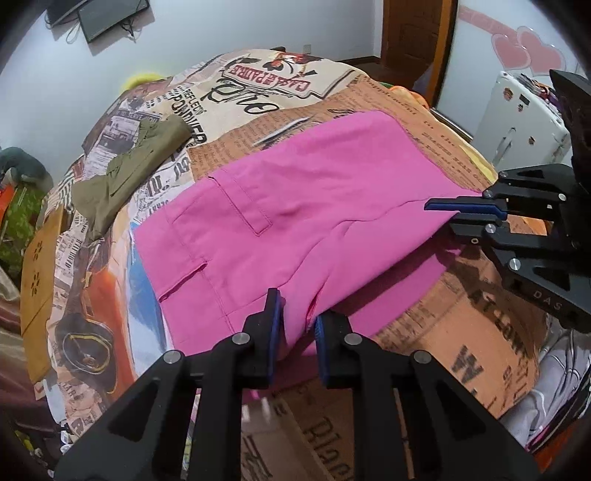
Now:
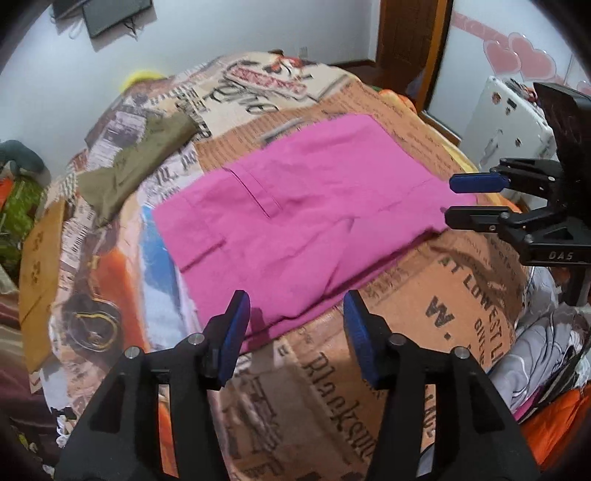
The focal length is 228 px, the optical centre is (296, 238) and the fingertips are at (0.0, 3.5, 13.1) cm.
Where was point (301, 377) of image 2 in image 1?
[300, 441]
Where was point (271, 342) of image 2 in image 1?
[266, 399]
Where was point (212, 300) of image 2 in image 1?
[192, 338]
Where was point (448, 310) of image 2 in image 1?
[477, 362]
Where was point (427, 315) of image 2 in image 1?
[454, 370]
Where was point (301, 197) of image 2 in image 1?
[294, 209]
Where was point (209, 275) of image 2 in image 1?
[188, 307]
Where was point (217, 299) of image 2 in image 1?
[197, 337]
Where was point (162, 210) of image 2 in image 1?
[143, 228]
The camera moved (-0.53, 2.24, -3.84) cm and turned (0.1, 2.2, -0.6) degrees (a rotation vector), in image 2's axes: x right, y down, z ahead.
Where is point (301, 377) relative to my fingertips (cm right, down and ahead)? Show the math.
Same point in image 1: (300, 441)
Lens distortion: too large to triangulate
Depth by eye ≈ 12.4 cm
Right of the camera ≈ 0.3 cm
Down from the camera ≈ 8.7 cm
From the fingertips = (right, down, depth) - fingertips = (0.3, 8.7, 12.4) - (0.0, 3.5, 13.1) = (0.3, 5.2, -0.7) cm
If I closed now, would that point be between the fingertips? no
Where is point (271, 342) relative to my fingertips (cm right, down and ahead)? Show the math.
Same point in image 1: (266, 399)
Lens distortion: too large to triangulate
Depth by eye ≈ 14.6 cm
Right of the camera ≈ -1.8 cm
Down from the camera ≈ 7.3 cm
From the fingertips = (right, down, depth) - fingertips = (-1.8, 7.3, 14.6) - (0.0, 3.5, 13.1) = (-1.8, 3.8, 1.5) cm
If I closed now, would that point be between the fingertips? no
